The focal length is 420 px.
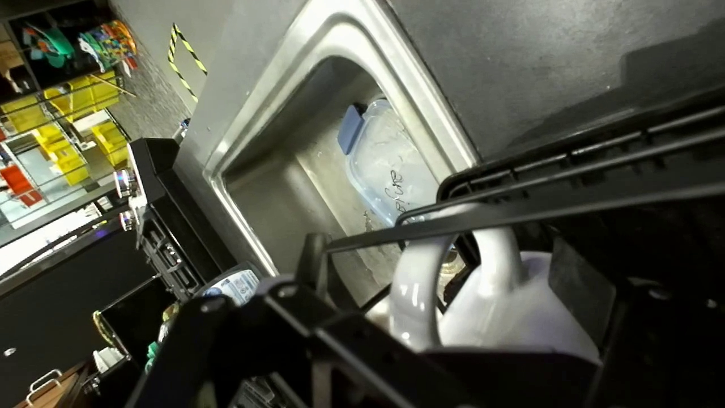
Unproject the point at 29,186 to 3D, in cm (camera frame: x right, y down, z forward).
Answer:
(-379.6, -19.8, 472.5)

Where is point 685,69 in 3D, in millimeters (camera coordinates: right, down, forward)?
(132, -55, 170)

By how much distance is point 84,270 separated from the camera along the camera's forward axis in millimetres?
1945

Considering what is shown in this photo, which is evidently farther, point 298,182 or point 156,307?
point 156,307

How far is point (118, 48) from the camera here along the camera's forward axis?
3.247m

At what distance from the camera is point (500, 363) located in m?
0.090

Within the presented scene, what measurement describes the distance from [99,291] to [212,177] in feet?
5.421

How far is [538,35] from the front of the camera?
0.204m

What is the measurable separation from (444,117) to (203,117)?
0.421 m

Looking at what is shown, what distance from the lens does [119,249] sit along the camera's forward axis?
2.011 metres

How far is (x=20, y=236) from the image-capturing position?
4743mm

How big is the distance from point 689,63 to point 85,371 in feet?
6.215

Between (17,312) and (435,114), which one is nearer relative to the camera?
(435,114)

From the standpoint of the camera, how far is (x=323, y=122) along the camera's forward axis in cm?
59.1

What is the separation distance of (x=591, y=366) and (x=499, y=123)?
18.1 cm

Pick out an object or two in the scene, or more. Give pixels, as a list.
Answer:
- handle (417, 289)

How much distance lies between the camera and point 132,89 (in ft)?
12.944

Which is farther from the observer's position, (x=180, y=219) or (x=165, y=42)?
(x=165, y=42)
